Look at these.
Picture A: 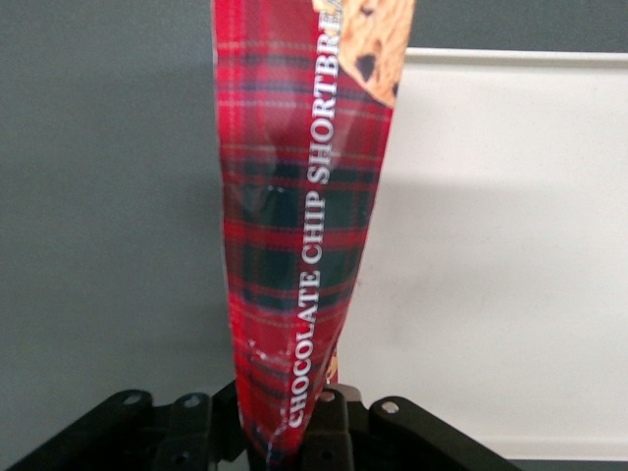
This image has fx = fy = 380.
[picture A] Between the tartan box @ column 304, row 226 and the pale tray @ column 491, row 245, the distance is 19 cm.
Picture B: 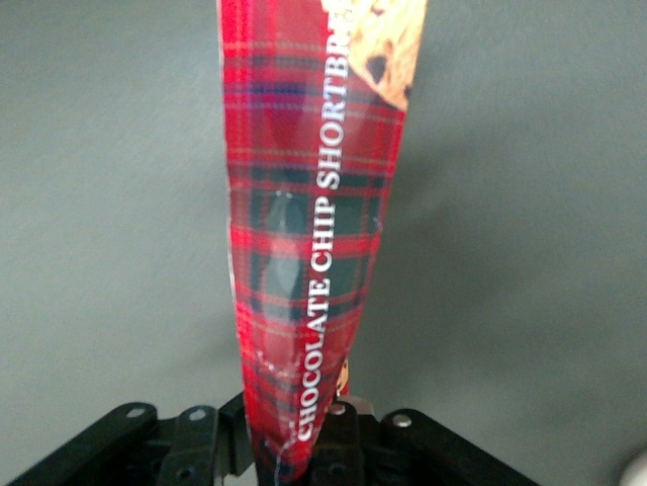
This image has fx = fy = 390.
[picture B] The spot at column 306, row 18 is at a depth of 6 cm.
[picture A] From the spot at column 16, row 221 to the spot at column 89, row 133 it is 7 cm.
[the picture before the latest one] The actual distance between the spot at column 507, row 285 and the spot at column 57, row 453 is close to 23 cm.
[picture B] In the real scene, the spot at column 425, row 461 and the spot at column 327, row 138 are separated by 8 cm, point to point.
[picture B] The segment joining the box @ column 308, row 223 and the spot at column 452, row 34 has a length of 14 cm.
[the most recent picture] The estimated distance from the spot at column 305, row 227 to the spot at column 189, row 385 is 19 cm.
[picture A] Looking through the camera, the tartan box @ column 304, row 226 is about 7 cm away.
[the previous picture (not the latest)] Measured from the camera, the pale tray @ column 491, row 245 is 22 cm away.
